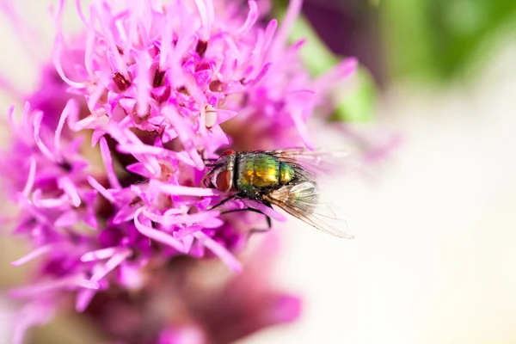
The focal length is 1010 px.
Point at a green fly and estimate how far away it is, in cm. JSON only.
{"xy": [276, 182], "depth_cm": 6.5}
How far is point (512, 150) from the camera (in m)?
0.09
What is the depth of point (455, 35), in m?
0.09
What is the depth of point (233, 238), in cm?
6.7
